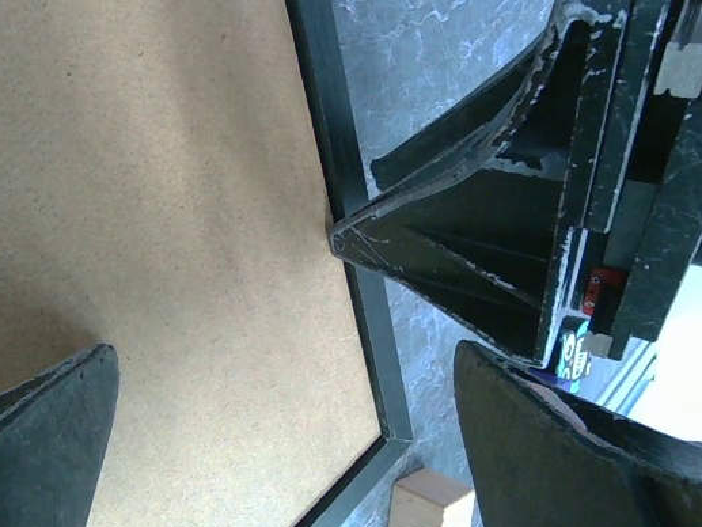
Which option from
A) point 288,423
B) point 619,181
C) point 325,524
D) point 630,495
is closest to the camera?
point 630,495

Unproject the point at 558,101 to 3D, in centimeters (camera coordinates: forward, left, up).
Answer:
(12.4, -4.1, 3.3)

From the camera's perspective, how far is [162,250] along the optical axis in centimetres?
15.9

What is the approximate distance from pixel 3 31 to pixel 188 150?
54 mm

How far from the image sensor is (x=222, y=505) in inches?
7.54

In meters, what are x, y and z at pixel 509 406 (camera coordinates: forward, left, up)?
(0.112, -0.029, -0.027)

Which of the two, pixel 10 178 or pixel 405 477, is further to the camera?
pixel 405 477

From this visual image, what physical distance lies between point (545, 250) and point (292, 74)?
94 millimetres

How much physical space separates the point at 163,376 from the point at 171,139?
0.068 m

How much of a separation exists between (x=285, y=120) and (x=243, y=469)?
11.8 centimetres

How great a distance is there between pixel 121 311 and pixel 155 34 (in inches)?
2.89

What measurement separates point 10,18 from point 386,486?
246 mm

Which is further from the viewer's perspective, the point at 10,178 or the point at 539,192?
the point at 539,192

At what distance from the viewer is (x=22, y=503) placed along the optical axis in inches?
3.53

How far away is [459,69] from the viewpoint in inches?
10.97

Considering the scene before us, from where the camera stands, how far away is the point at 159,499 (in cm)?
17.0

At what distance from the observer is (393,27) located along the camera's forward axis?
0.773ft

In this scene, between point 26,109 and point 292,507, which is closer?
point 26,109

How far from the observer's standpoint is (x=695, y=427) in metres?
0.696

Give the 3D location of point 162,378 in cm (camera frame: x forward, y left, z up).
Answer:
(16.4, 5.5, -3.3)

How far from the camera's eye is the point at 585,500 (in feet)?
0.279

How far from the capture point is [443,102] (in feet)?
0.891

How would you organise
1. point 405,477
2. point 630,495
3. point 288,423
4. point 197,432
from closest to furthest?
point 630,495, point 197,432, point 288,423, point 405,477
